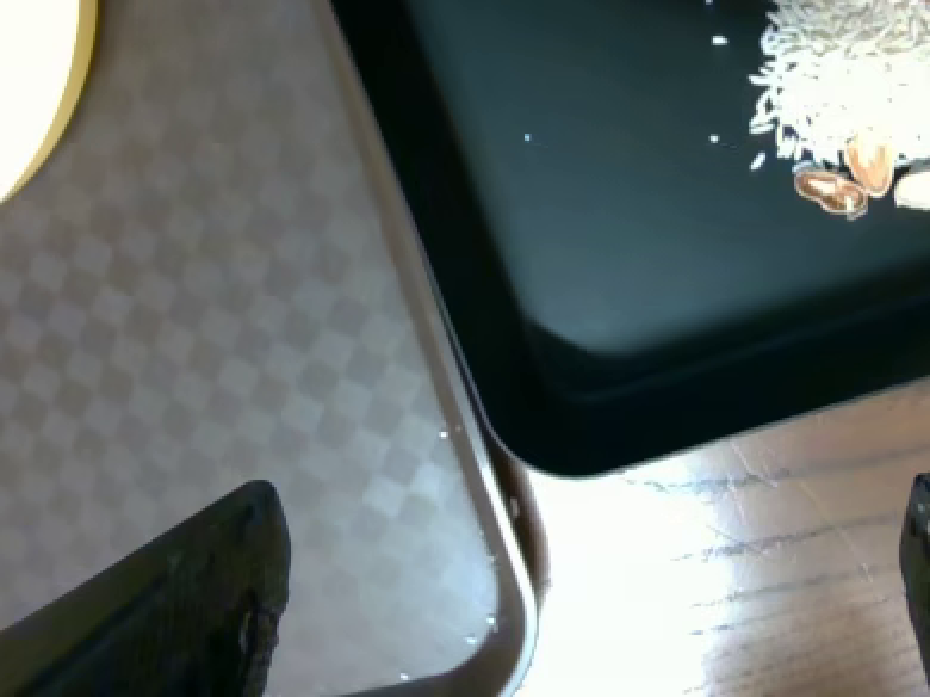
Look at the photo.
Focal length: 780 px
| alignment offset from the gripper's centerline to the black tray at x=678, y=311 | 0.030 meters to the right / 0.042 meters down |
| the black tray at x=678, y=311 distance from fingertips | 0.151 meters |
